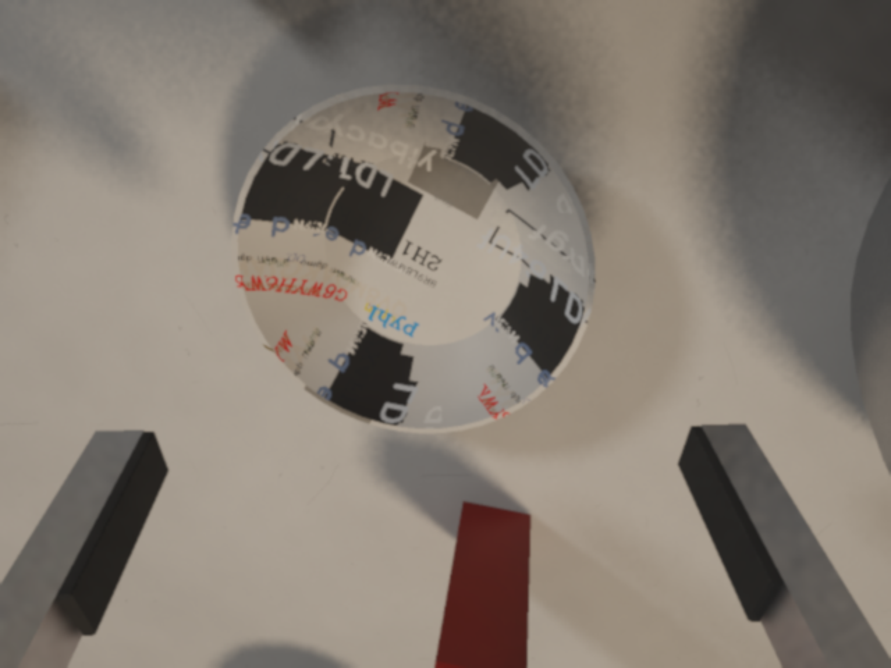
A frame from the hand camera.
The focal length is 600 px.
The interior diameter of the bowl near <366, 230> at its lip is 8.8 centimetres.
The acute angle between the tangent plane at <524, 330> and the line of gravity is 42°.
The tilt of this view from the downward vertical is 28°.
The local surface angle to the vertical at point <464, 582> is 0°.
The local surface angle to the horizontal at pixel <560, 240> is 50°.
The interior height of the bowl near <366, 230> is 1.9 centimetres.
